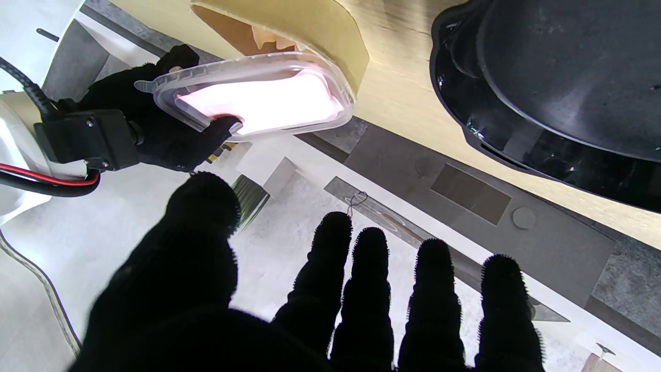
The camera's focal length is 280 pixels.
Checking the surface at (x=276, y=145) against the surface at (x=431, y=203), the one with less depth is the surface at (x=431, y=203).
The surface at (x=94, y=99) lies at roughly 0.247 metres from the camera.
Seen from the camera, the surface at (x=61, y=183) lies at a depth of 0.204 metres.
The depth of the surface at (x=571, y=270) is 0.423 metres.
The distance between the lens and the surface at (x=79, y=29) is 0.764 metres.
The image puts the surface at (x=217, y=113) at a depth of 0.299 metres.
